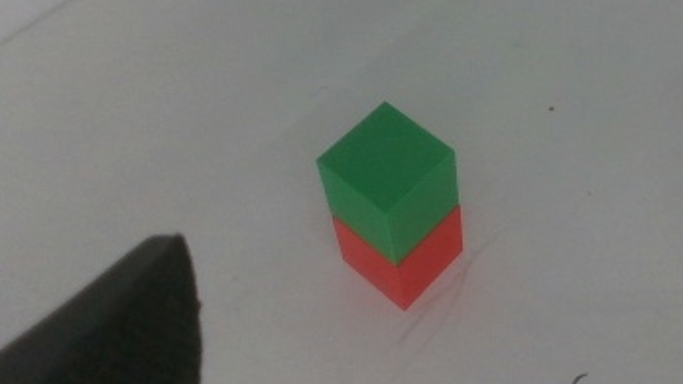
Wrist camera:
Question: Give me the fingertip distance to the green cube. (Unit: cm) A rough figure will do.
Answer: 33 cm

